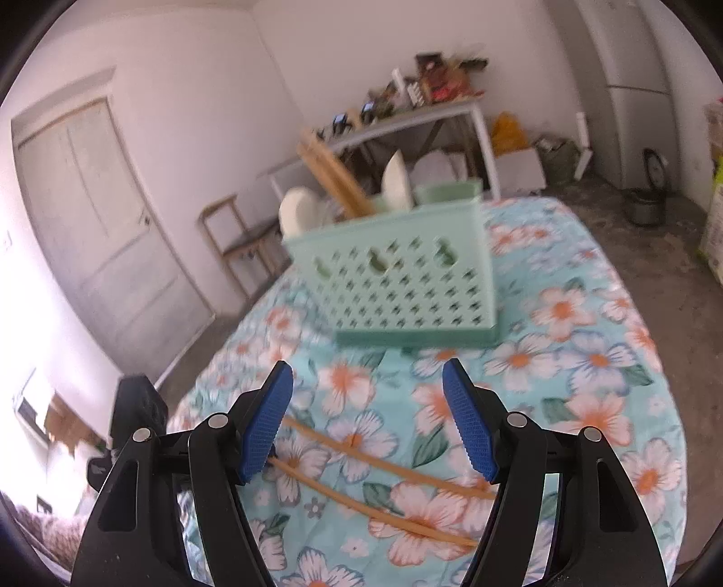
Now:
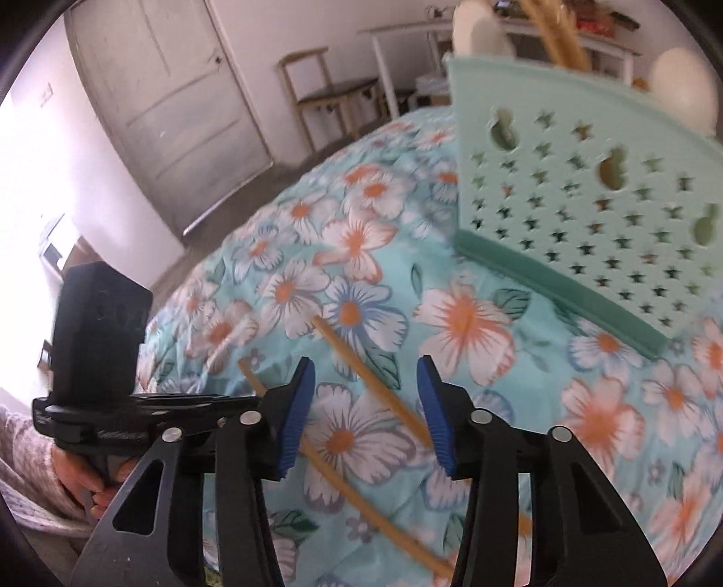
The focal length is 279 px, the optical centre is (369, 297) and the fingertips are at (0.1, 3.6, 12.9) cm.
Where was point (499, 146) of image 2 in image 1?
[325, 277]
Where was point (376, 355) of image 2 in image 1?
[299, 413]
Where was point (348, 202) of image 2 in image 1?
[268, 336]
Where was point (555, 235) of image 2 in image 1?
[377, 310]
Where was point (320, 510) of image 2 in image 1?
[288, 505]
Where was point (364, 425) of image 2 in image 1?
[301, 450]
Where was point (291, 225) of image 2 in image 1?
[238, 359]
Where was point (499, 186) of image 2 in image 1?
[337, 298]
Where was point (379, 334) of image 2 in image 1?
[299, 402]
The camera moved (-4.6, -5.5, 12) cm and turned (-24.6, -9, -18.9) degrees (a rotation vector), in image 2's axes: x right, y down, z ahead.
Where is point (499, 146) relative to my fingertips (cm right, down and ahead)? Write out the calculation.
In image 1: (325, 277)
Lens distortion: too large to triangulate
Depth ≈ 12.1 cm
Right of the camera ≈ 7.0 cm
Down from the camera ≈ -8.1 cm
Offset = (right, down, depth) - fingertips = (7.0, -8.1, 12.1) - (0.1, 3.6, 12.9) = (6.9, -11.7, -0.8) cm
Between the fingers? no
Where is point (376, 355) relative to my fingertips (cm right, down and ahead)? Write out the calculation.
In image 1: (299, 413)
Lens distortion: too large to triangulate
Depth ≈ 16.2 cm
Right of the camera = (x - centre x) · depth / focal length = (376 - 369) · 16.2 / 279 = 0.4 cm
Down from the camera = (y - centre y) · depth / focal length = (355 - 297) · 16.2 / 279 = 3.4 cm
Offset = (right, down, depth) - fingertips = (0.4, 3.4, 16.2) - (0.1, 3.6, 12.9) = (0.3, -0.2, 3.3) cm
Between the fingers? no
